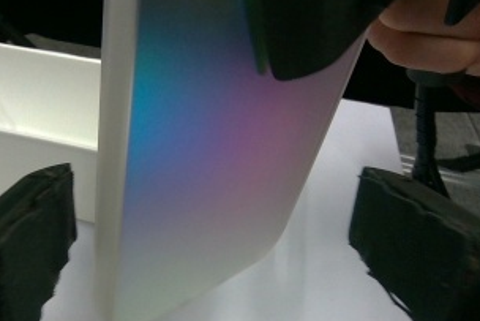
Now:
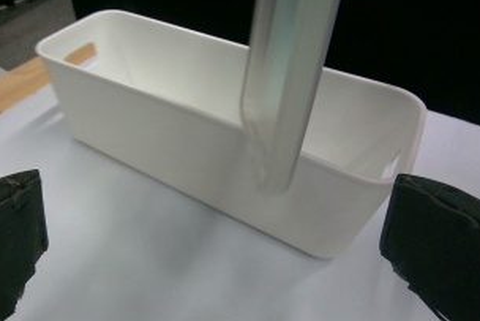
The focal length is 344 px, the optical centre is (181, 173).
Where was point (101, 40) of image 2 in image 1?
out of view
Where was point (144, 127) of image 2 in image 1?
[22, 166]
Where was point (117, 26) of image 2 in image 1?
out of view
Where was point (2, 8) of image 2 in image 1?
out of view
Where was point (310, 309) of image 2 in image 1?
[222, 303]
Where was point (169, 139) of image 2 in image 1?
hidden
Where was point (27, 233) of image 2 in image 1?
on the gripper
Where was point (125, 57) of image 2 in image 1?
out of view
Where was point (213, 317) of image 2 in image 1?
out of view
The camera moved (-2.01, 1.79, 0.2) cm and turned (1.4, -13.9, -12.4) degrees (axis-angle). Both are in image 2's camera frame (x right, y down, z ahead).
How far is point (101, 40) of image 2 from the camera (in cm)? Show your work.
Match in image 1: out of view, so can't triangulate
Depth by eye ≈ 33.0 cm
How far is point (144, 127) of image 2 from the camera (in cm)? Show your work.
Match in image 1: (22, 166)
Lens distortion: small
Corrected for the turn = (22, 166) rotated by (-1.4, 13.9, 12.4) degrees = (118, 152)
Parallax in x = 118 - 144 = -26 px
Pixels from centre = 118 - 181 = -63 px
Depth = (focal length × move right - pixels from centre × move ahead) / parallax = (344 × (-2.01) - (-63) × 0.2) / (-26) = (-691.44 - (-12.6)) / (-26) = -678.84 / (-26) = 26.1 cm
